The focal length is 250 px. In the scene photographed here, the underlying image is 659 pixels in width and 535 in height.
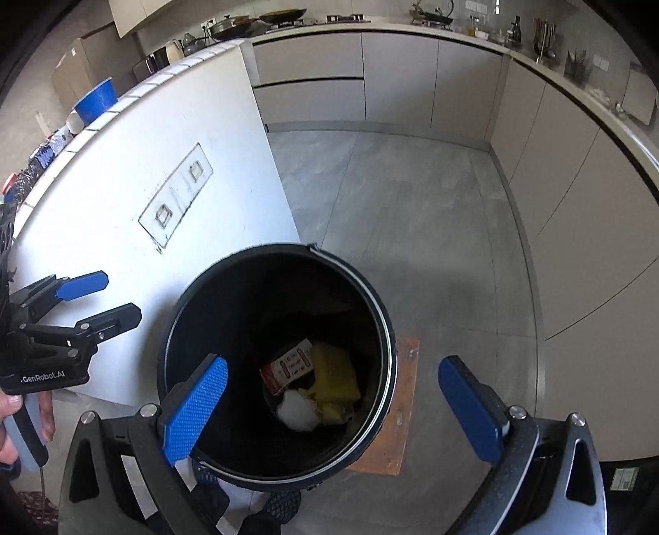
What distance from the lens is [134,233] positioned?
0.268m

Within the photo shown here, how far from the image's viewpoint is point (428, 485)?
605mm

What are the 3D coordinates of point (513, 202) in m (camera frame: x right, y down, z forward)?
(0.954, -0.436, 1.024)

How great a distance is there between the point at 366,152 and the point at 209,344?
1433 millimetres

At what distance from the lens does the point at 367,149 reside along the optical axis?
4.522ft

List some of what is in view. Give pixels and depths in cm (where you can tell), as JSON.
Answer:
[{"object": "brown mat", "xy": [396, 428], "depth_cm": 36.3}, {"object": "blue bowl", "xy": [97, 101]}, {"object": "grey tiled floor", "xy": [412, 214], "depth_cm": 110.4}, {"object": "black bin", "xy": [381, 329], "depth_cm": 20.1}, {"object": "red-and-white carton", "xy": [288, 368], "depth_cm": 39.5}, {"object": "yellow sponge", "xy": [336, 381], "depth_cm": 35.6}]

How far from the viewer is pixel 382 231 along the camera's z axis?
1075 mm

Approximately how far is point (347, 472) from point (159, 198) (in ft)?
2.914

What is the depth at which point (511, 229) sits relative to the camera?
3.336 ft

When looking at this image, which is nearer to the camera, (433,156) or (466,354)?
(466,354)

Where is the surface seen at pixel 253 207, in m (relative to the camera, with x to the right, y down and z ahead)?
(-0.192, -0.192, 0.584)

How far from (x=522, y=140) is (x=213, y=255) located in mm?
1389

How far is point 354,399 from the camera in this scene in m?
0.350

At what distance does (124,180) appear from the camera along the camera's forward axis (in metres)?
0.223

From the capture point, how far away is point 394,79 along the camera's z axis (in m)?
1.074

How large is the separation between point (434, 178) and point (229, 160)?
3.713 feet

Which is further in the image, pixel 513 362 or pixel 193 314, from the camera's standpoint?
pixel 513 362
